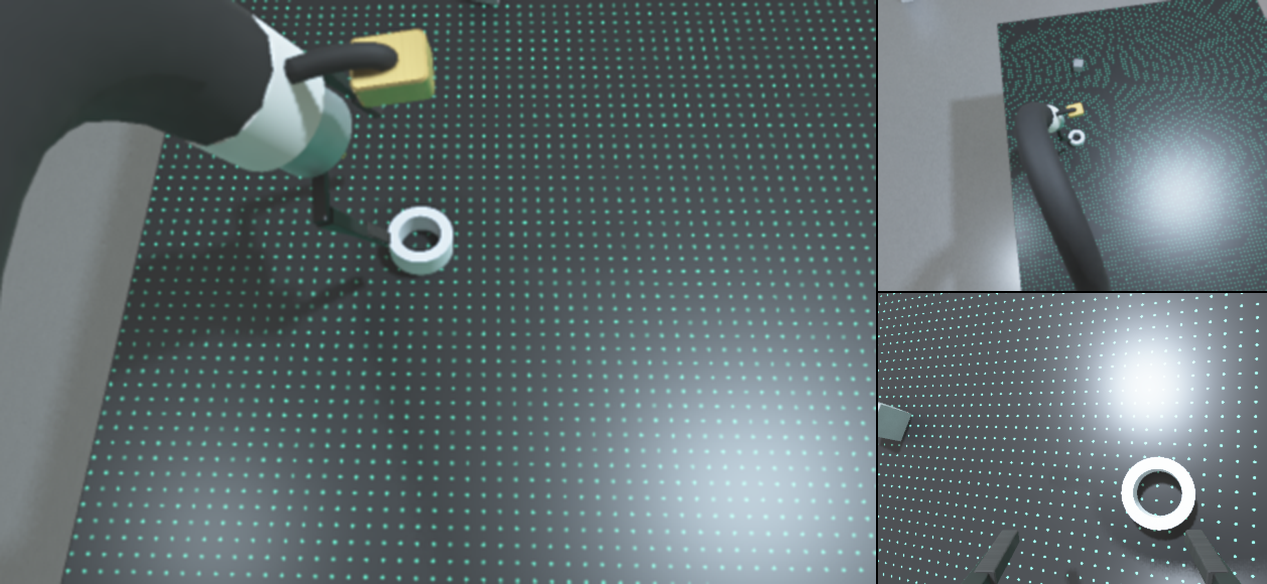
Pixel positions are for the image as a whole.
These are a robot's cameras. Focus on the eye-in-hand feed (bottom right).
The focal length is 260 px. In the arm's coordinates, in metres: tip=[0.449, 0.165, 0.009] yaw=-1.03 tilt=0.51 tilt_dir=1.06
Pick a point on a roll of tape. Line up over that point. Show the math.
Roll of tape: pixel (1131, 492)
Where the gripper would land: (1124, 524)
Error right in the image ≈ 0.009 m
Error up in the image ≈ 0.023 m
Image right, in the arm's axes = (cos(yaw), sin(yaw)) = (cos(-1.03), sin(-1.03)) = (0.515, -0.857)
Image up, in the arm's axes = (-sin(yaw), cos(yaw)) = (0.857, 0.515)
Move = error right · image right + error up · image up = 0.009 · (0.515, -0.857) + 0.023 · (0.857, 0.515) = (0.024, 0.004) m
Target = tip + move = (0.449, 0.165) + (0.024, 0.004) = (0.473, 0.169) m
Distance to move = √(0.024² + 0.004²) = 0.024 m
Already lined up (within 0.02 m)? 0.024 ≥ 0.02, so no
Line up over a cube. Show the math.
Cube: pixel (879, 419)
Where the gripper would land: (1124, 524)
Error right in the image ≈ -0.226 m
Error up in the image ≈ 0.094 m
Image right, in the arm's axes = (cos(yaw), sin(yaw)) = (cos(-1.03), sin(-1.03)) = (0.515, -0.857)
Image up, in the arm's axes = (-sin(yaw), cos(yaw)) = (0.857, 0.515)
Move = error right · image right + error up · image up = -0.226 · (0.515, -0.857) + 0.094 · (0.857, 0.515) = (-0.036, 0.242) m
Target = tip + move = (0.449, 0.165) + (-0.036, 0.242) = (0.413, 0.407) m
Distance to move = √((-0.036)² + 0.242²) = 0.245 m
Already lined up (within 0.02 m)? 0.245 ≥ 0.02, so no
